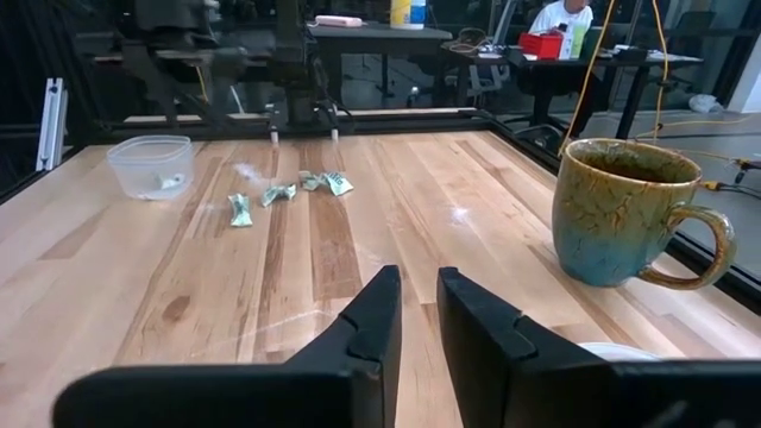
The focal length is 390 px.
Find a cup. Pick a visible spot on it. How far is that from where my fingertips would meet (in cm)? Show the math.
Where the fingertips would meet: pixel (423, 282), depth ≈ 10.9 cm
Cup: pixel (627, 182), depth ≈ 27.9 cm
Forward = object depth - fingertip depth = 27.9 - 10.9 = 17.0 cm
Right of the fingertips ≈ 16.5 cm
Down from the fingertips ≈ -4.4 cm
Distance = sqrt(forward^2 + right^2 + down^2) = sqrt(17.0^2 + 16.5^2 + (-4.4)^2) = 24.1 cm
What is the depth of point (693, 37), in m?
3.621
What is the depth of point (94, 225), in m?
0.419
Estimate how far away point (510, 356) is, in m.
0.060
